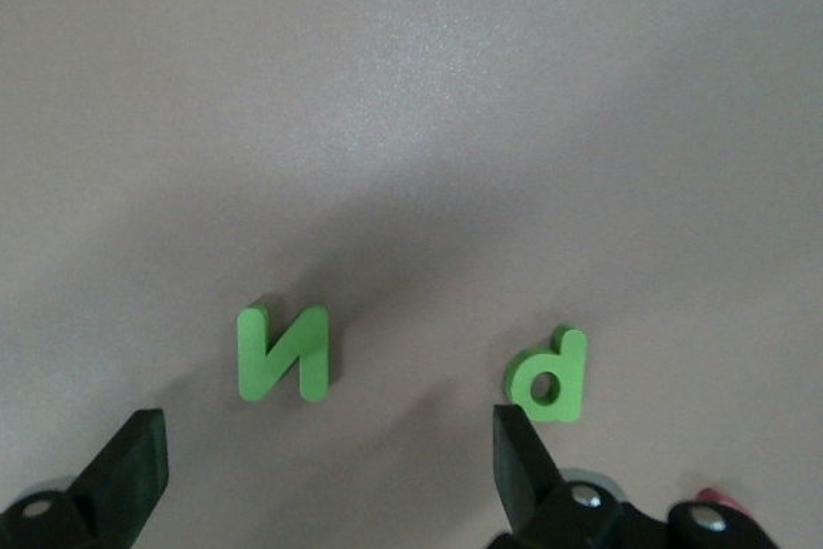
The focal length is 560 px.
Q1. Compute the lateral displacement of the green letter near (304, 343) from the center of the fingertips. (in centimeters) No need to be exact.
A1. Left by 1 centimeter

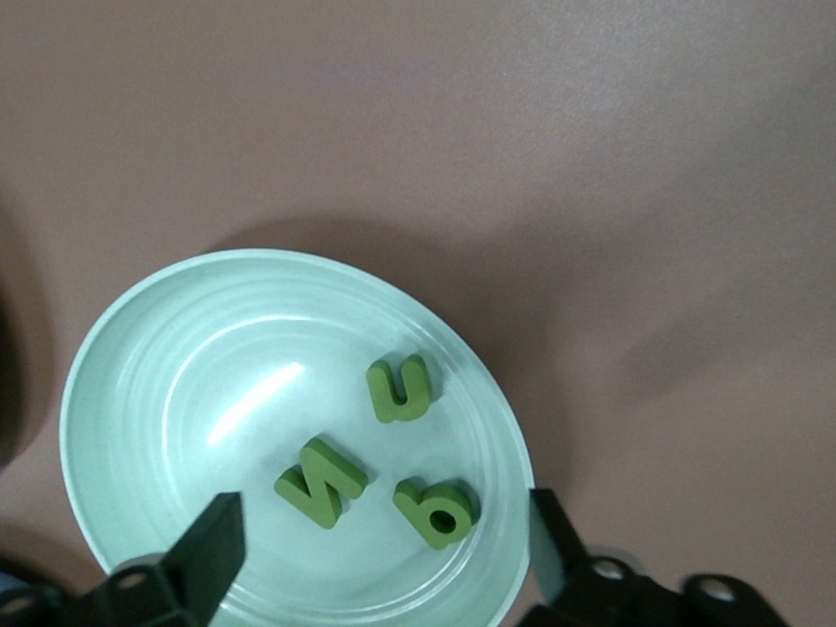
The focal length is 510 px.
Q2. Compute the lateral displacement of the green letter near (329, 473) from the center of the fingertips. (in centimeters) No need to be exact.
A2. Left by 3 centimeters

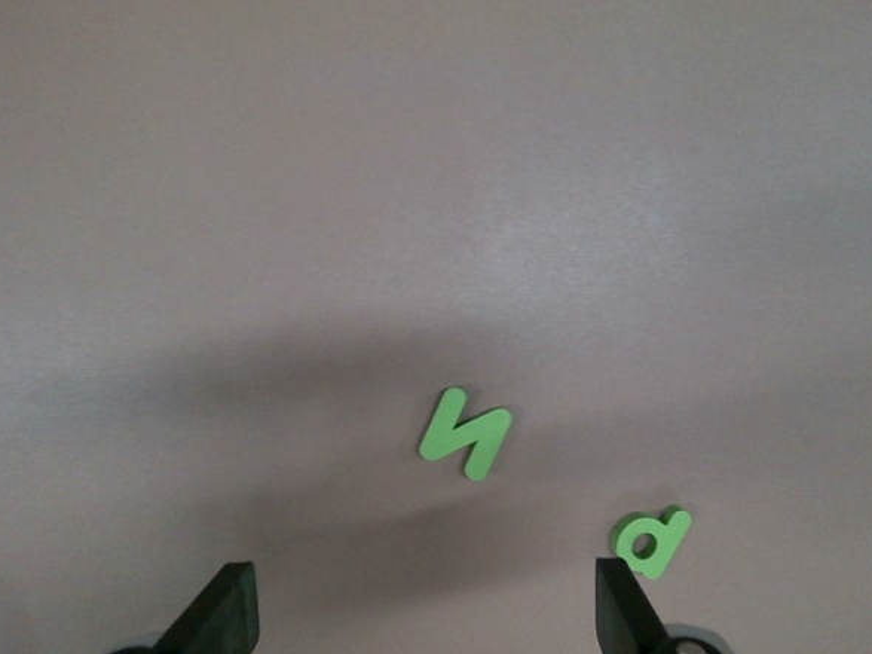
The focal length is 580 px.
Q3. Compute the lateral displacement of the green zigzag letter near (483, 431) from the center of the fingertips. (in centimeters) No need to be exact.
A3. Right by 2 centimeters

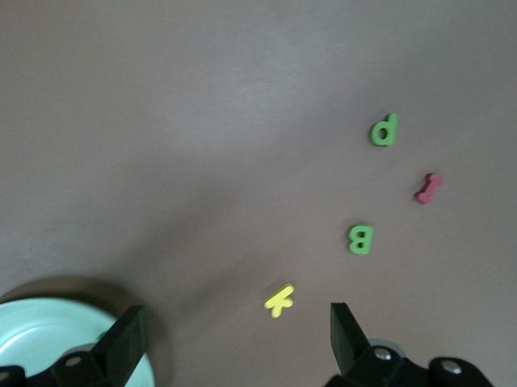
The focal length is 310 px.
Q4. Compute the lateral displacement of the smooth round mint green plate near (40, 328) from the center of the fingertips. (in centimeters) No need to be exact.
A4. Left by 20 centimeters

